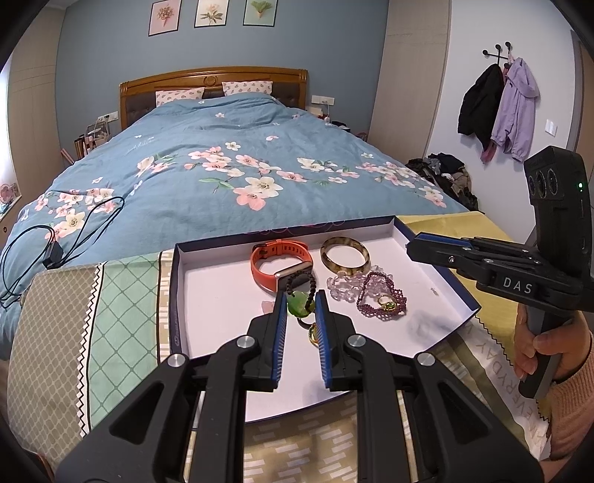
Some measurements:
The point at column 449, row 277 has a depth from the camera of 23.5 centimetres.
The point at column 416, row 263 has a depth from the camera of 28.5 centimetres.
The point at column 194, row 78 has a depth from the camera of 147.6 centimetres.
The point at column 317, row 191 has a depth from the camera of 57.0 centimetres.
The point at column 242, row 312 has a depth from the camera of 20.2 centimetres.
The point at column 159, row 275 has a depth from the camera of 22.0 centimetres.
